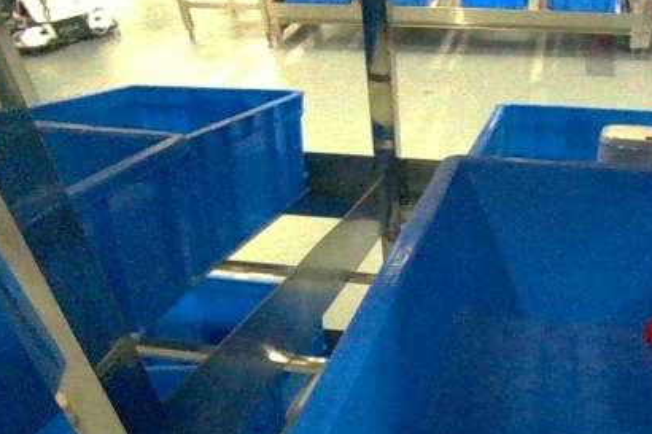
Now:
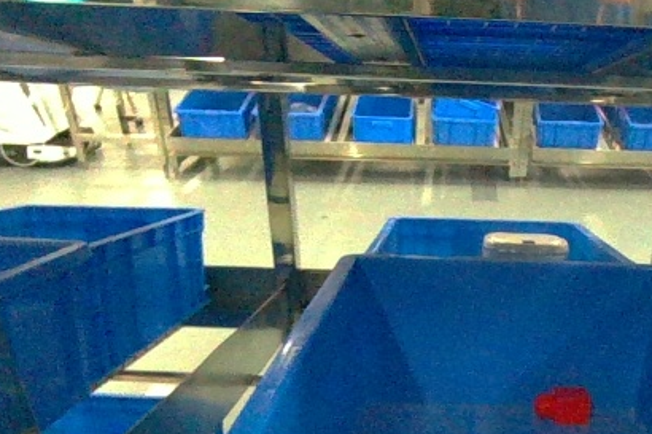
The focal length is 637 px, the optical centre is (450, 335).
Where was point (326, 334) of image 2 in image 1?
[425, 255]
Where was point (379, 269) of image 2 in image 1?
[484, 174]
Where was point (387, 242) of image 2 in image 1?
[493, 136]
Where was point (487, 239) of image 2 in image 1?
[605, 133]
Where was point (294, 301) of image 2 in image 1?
[394, 192]
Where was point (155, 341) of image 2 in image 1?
[255, 231]
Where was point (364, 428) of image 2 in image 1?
[461, 343]
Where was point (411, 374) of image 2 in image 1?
[512, 287]
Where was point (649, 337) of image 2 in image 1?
out of view
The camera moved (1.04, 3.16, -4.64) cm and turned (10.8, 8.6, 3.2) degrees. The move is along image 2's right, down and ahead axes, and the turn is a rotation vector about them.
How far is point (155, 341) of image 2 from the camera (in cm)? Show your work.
Same point in image 1: (255, 231)
Lens distortion: small
With the camera's turn undone = (255, 231) rotated by (-10.8, -8.6, -3.2) degrees = (145, 364)
Disparity in y = 364 − 341 = 23 px
Pixels from centre = 364 − 335 = 29 px
Depth = (focal length × move down − pixels from centre × move ahead) / disparity = (637 × 3.16 − 29 × (-4.64)) / 23 = (2012.92 − (-134.56)) / 23 = 2147.48 / 23 = 93.4 cm
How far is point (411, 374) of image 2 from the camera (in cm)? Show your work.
Same point in image 1: (512, 287)
Lens distortion: small
With the camera's turn undone = (512, 287) rotated by (-10.8, -8.6, -3.2) degrees = (417, 407)
Disparity in y = 407 − 374 = 33 px
Pixels from centre = 407 − 335 = 72 px
Depth = (focal length × move down − pixels from centre × move ahead) / disparity = (637 × 3.16 − 72 × (-4.64)) / 33 = (2012.92 − (-334.08)) / 33 = 2347 / 33 = 71.1 cm
